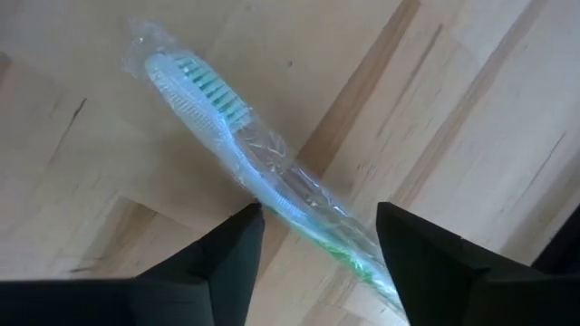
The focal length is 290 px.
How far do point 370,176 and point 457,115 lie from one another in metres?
0.038

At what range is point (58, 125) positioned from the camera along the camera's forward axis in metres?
0.082

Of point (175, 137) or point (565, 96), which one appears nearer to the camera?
point (175, 137)

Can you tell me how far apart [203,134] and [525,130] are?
11.8cm

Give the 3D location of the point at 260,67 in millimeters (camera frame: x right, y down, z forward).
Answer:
(-10, -28, 87)

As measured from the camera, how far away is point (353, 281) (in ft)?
0.391

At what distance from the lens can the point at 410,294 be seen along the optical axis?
82 mm

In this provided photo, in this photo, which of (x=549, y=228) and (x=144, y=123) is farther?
(x=549, y=228)

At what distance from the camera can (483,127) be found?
0.107 m

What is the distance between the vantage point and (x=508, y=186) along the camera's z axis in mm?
118

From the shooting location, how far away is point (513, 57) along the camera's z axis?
10.1 centimetres

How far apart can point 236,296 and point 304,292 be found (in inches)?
1.86

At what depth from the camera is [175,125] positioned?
0.288 feet

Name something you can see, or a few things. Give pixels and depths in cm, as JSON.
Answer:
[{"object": "wrapped toothbrush", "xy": [245, 155], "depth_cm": 9.4}]

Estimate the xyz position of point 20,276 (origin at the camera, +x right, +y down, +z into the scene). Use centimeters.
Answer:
(-8.8, 3.6, 9.3)

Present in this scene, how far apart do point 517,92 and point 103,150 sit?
14.0 centimetres

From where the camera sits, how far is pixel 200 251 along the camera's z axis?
6.9 cm

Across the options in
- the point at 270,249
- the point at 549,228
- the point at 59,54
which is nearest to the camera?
the point at 59,54
